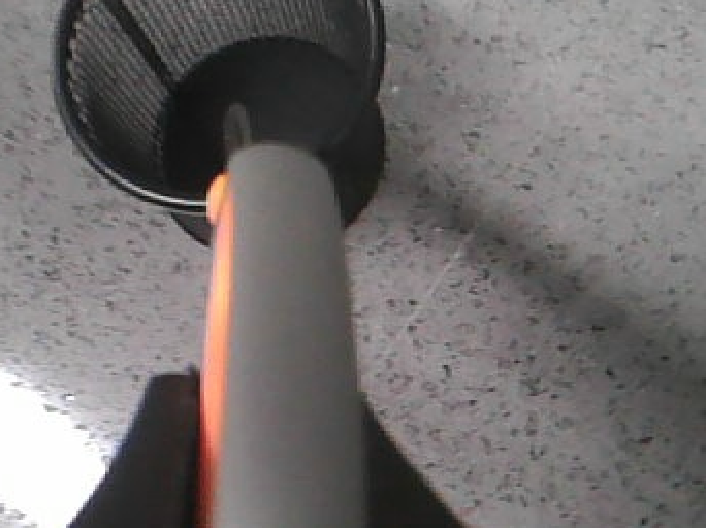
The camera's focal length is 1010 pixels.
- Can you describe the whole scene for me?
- A black mesh cup stands on a pale grey speckled surface, seen from above. A grey and orange object, blurred and close to the camera, extends from the bottom edge up toward the cup, with dark gripper parts on either side of it. There is a bright glare at the lower left and a soft shadow on the right.
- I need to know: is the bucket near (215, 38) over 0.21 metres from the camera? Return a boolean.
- True
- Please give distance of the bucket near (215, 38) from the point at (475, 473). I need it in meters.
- 0.17 metres
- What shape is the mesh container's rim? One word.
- Round
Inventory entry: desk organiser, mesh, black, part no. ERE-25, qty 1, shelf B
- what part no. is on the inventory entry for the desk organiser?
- Part no. ERE-25
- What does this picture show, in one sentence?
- A grey and orange handle-like object is held close to the camera above a speckled surface, pointing toward a black mesh cup.
